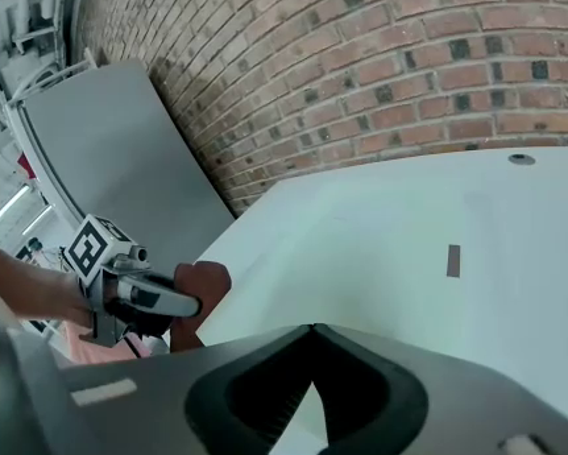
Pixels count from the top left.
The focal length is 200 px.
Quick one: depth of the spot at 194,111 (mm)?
Approximately 765 millimeters
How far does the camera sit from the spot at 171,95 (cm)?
Approximately 76.9 centimeters
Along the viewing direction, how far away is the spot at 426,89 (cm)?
Approximately 32.2 centimeters
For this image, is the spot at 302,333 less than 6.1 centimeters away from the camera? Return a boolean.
False
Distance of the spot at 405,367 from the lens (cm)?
Approximately 5.6 centimeters
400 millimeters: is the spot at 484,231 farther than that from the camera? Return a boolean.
False
